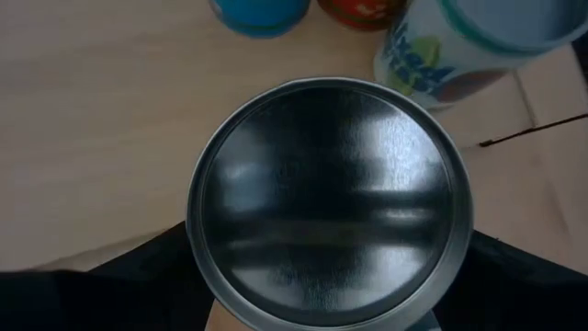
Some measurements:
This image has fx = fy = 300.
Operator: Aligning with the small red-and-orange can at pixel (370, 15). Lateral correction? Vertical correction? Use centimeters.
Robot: right 3.5 / up 8.1
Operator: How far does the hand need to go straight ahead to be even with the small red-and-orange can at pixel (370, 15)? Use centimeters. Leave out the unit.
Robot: 10.4
